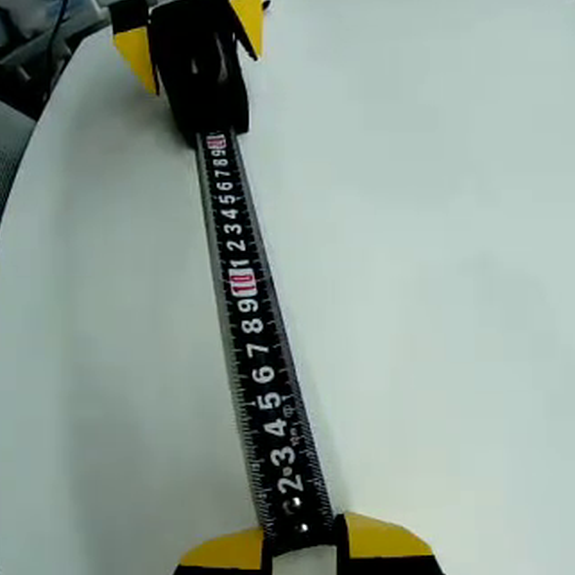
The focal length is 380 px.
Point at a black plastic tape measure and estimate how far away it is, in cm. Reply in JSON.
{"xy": [289, 489], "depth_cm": 11.8}
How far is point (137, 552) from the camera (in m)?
0.126
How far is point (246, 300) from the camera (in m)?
0.147
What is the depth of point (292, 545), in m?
0.110
